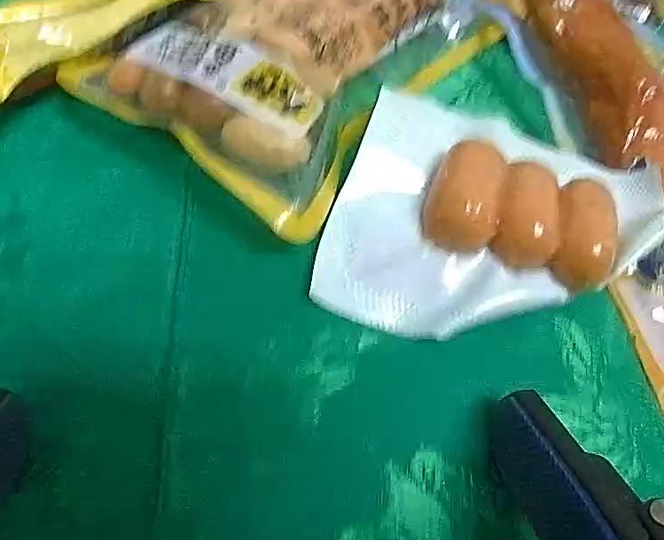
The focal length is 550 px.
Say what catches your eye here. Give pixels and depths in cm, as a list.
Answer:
- long sausage pack (605, 82): 16.2 cm
- yellow packet (91, 19): 15.4 cm

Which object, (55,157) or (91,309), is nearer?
(91,309)

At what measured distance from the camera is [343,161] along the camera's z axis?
143mm

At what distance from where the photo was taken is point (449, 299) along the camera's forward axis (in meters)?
0.131

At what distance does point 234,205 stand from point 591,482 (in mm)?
108

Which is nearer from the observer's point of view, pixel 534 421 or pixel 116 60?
pixel 534 421

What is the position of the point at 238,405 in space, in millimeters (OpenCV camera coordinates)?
(-20, 30, 116)

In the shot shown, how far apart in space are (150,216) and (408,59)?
3.85 inches

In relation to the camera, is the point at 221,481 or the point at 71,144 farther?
the point at 71,144

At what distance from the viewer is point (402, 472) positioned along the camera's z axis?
112 mm

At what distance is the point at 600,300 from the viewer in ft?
0.460

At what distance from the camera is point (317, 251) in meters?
0.134

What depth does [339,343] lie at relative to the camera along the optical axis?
126 mm

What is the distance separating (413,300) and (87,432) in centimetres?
8.1

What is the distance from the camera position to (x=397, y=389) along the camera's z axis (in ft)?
0.400

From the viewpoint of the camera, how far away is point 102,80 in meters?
0.144

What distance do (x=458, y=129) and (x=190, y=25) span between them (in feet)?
0.280

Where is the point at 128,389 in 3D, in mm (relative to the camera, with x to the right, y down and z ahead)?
(-45, 27, 114)
